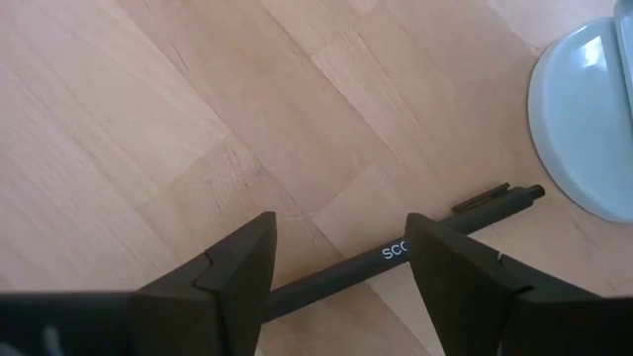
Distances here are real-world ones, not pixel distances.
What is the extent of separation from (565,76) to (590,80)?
0.47 inches

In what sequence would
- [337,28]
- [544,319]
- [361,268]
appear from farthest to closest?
[337,28], [361,268], [544,319]

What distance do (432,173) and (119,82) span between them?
0.14 metres

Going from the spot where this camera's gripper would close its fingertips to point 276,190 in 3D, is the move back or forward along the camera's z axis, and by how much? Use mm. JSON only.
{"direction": "forward", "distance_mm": 21}

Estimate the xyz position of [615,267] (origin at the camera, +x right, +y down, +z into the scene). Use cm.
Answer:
(14.1, 4.2, 15.0)

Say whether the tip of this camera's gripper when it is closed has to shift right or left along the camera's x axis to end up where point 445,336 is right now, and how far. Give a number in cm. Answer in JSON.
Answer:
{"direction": "right", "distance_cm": 2.3}

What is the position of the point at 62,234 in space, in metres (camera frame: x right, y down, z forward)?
(-0.093, 0.020, 0.115)

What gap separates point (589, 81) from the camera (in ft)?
0.50

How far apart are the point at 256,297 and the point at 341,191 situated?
0.07 m

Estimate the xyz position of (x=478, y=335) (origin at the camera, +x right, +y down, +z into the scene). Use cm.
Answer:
(3.5, 3.4, 6.9)

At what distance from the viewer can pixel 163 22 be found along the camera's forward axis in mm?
134

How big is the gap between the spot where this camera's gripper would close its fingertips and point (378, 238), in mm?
30

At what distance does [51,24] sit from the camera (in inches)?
4.96

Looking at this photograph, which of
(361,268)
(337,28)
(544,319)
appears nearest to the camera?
(544,319)

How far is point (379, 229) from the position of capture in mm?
135

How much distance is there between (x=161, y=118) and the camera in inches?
5.02

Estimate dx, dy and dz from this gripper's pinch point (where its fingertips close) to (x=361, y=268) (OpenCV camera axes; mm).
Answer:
(7, 16, 16)

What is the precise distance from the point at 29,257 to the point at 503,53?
22.1 cm

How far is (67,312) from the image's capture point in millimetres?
32

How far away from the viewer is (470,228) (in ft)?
0.44

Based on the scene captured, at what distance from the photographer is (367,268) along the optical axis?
0.410ft

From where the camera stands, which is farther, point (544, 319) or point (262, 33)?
point (262, 33)

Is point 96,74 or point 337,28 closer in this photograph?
point 96,74

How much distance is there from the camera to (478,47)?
0.16 meters

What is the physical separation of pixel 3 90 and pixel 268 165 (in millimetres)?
103

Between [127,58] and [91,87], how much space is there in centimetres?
1.8
